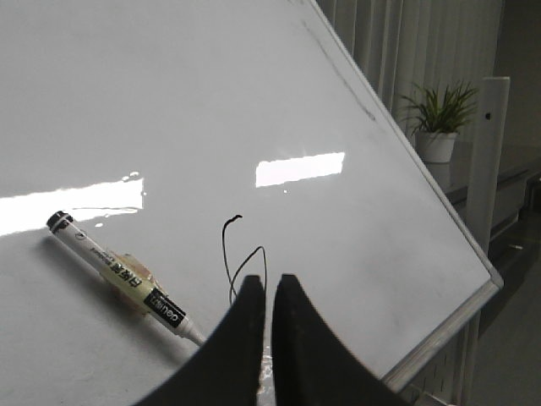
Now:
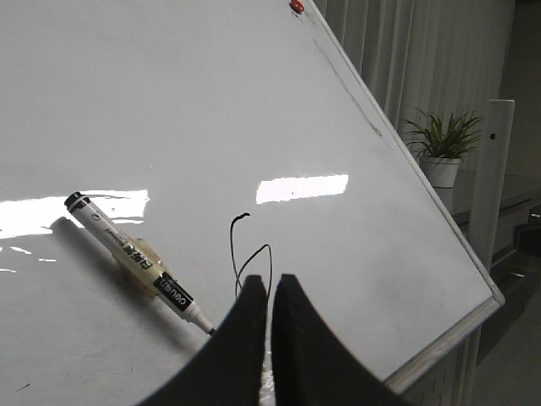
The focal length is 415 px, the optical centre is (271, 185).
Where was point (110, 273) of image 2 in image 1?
[98, 292]
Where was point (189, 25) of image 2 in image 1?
[171, 19]
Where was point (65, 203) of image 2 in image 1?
[47, 223]
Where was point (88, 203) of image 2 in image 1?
[71, 222]
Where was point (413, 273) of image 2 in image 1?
[411, 262]
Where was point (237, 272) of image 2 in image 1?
[230, 279]
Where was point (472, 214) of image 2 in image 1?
[469, 193]
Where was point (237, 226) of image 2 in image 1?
[229, 229]
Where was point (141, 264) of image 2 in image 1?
[130, 282]
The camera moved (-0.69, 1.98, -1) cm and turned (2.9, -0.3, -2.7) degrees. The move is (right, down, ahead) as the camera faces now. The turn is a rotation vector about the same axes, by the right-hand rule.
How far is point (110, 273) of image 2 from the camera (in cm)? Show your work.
In image 1: (98, 292)
Lens distortion: small
Without the rotation = (98, 292) rotated by (-2.9, 0.3, 2.7) degrees = (93, 306)
Shift in y = 306 - 273 = 33 px
Pixels from centre = 306 - 185 = 121 px
Depth = (focal length · move down - pixels from centre · move ahead) / shift = (415 · 1.98 - 121 · (-1)) / 33 = (821.7 - (-121)) / 33 = 942.7 / 33 = 28.6 cm
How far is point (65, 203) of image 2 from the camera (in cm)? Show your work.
In image 1: (47, 223)
Lens distortion: small
Without the rotation = (47, 223) rotated by (-2.9, 0.3, 2.7) degrees = (47, 234)
Shift in y = 234 - 203 = 31 px
Pixels from centre = 234 - 185 = 49 px
Depth = (focal length · move down - pixels from centre · move ahead) / shift = (415 · 1.98 - 49 · (-1)) / 31 = (821.7 - (-49)) / 31 = 870.7 / 31 = 28.1 cm
